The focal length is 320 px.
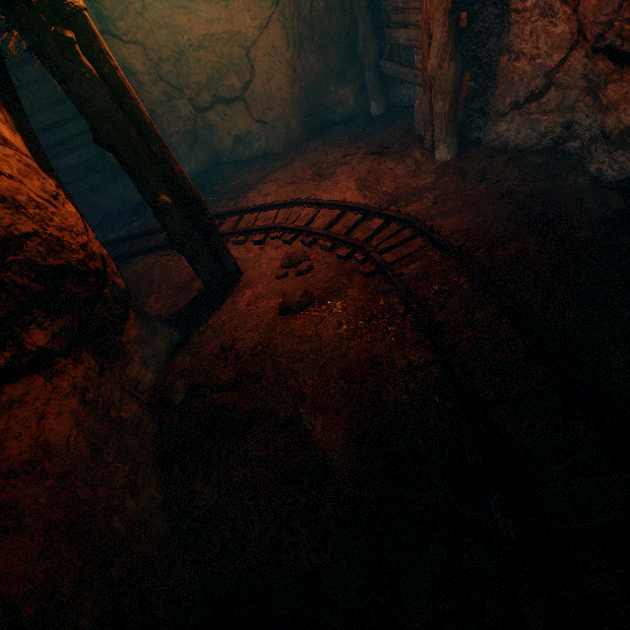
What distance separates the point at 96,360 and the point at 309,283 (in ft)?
7.86

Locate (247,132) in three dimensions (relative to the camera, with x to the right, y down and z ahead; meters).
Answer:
(-1.65, -4.47, 7.71)

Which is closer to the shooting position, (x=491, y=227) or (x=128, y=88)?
(x=128, y=88)

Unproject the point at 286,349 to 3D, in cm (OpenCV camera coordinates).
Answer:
(-29, 36, 326)

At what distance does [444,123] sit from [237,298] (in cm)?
410

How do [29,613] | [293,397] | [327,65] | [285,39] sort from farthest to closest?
[327,65] > [285,39] > [293,397] > [29,613]

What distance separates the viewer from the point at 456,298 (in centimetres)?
312

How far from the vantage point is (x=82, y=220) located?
286 cm

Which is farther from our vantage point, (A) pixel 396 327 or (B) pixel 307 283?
(B) pixel 307 283

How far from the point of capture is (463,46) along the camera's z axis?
475 cm

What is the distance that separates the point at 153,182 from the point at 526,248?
13.2 feet

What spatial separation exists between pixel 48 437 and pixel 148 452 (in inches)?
35.6

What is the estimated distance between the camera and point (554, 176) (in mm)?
4141

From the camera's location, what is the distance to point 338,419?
2738 millimetres

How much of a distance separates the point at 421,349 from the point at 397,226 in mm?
1988

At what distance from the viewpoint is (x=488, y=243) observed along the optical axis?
3.54 m

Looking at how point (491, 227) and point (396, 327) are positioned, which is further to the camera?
point (491, 227)

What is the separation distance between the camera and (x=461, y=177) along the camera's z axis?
4773 mm

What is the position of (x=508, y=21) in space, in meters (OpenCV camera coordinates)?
(2.52, -3.83, 4.11)

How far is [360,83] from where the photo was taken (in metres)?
7.60

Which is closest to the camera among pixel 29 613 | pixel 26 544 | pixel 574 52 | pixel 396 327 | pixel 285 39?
pixel 29 613

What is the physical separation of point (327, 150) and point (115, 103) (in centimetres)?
467

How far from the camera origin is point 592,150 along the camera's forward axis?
3873mm
